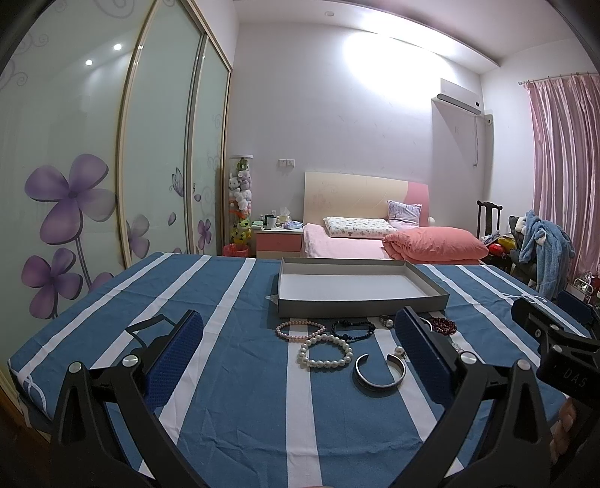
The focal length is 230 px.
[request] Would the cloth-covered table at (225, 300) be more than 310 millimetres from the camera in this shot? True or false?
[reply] True.
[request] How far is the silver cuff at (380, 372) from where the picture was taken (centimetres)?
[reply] ~24 centimetres.
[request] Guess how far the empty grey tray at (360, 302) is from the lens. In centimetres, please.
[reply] ~36 centimetres.
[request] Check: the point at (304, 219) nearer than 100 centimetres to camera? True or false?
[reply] False.
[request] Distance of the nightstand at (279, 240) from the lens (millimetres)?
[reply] ~2188 millimetres.
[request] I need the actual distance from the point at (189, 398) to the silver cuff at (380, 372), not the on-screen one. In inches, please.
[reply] ~9 inches.
